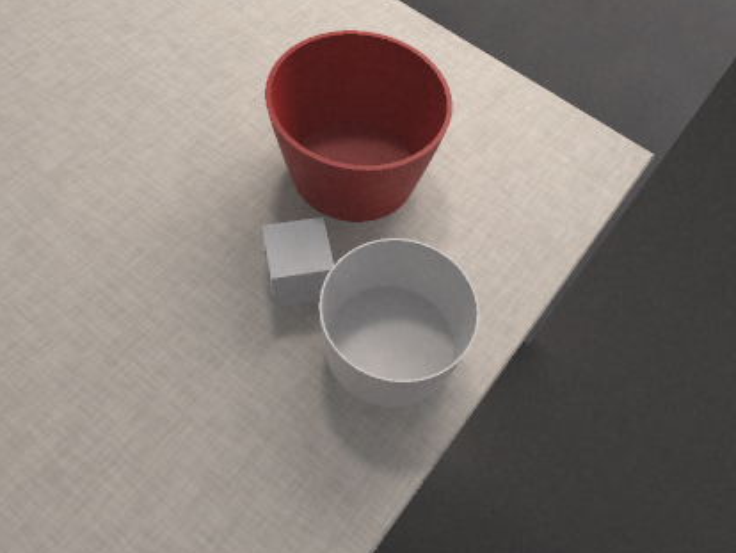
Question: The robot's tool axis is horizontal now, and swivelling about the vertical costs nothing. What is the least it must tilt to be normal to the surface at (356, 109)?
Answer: 11°

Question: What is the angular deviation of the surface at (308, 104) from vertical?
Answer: 11°

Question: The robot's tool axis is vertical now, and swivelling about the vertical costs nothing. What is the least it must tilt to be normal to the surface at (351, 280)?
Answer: 85°

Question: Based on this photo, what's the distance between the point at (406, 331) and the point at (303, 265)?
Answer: 0.093 metres

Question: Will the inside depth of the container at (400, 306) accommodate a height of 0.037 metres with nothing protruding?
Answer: Yes

